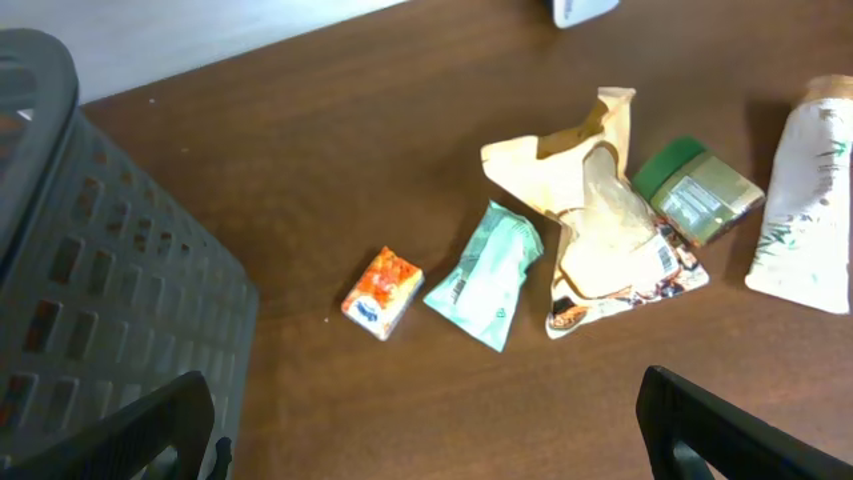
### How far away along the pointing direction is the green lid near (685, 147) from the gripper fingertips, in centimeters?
30.1 centimeters

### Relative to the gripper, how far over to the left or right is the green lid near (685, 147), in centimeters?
Right 22.5 centimeters

